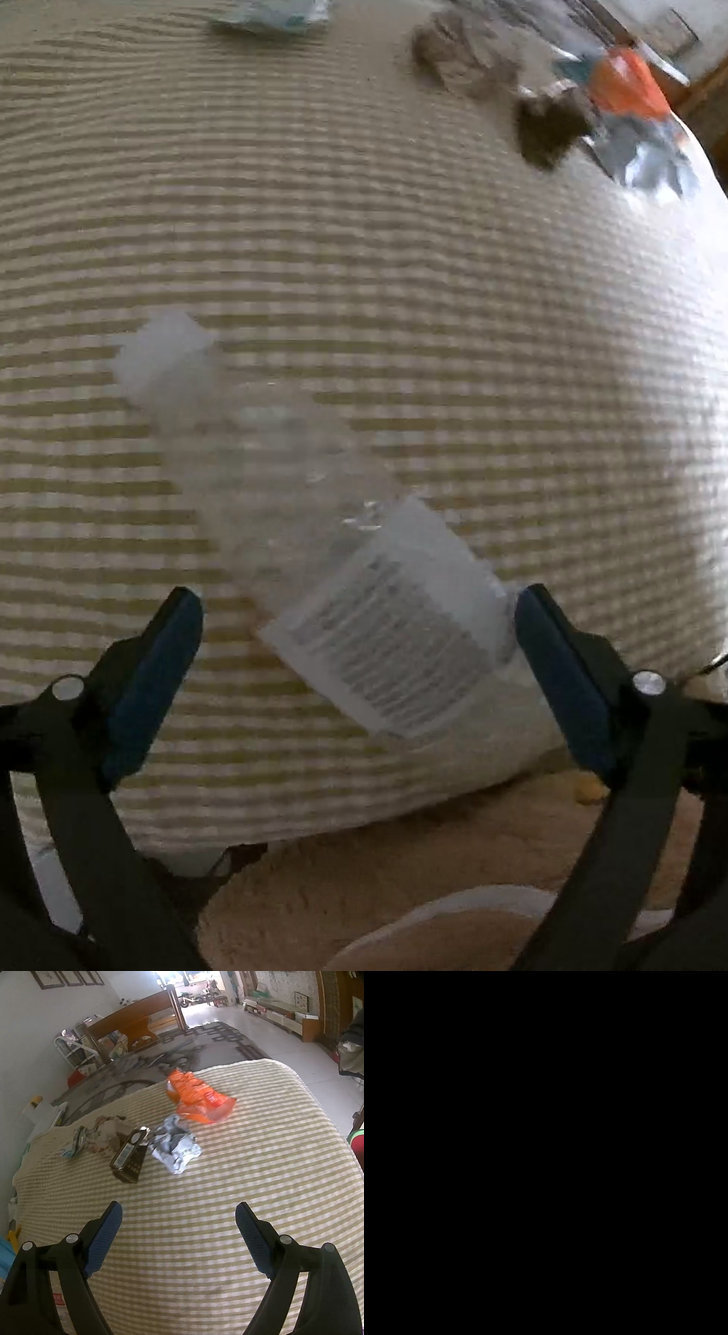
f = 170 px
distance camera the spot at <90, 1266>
Roughly 2.3 in
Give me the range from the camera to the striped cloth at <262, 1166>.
Roughly 7.5 in
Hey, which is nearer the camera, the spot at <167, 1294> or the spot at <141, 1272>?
The spot at <167, 1294>
